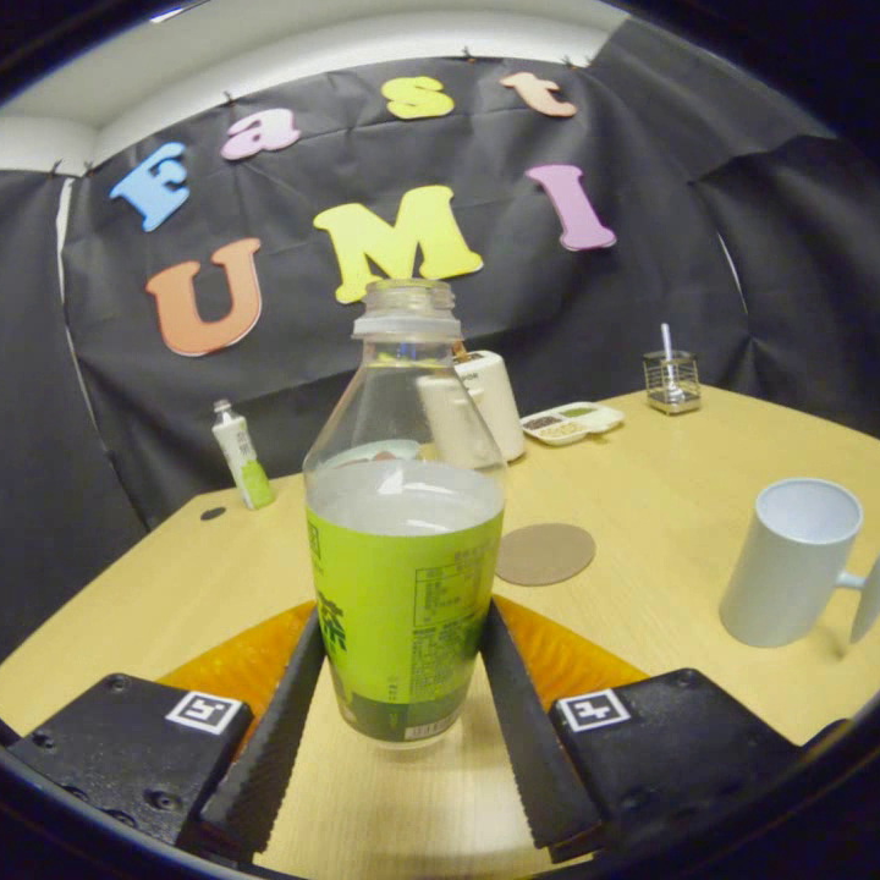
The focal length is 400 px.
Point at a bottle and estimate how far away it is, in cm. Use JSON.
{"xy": [402, 537], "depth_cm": 9.4}
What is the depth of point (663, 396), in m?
0.541
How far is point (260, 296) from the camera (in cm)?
78.8
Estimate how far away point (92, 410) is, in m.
0.724
